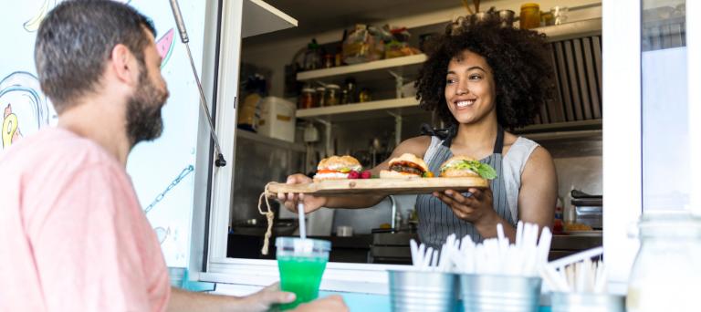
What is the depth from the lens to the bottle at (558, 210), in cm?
366.6
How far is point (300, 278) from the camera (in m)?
1.064
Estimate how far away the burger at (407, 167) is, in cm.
181.0
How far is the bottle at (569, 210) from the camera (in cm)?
369.5
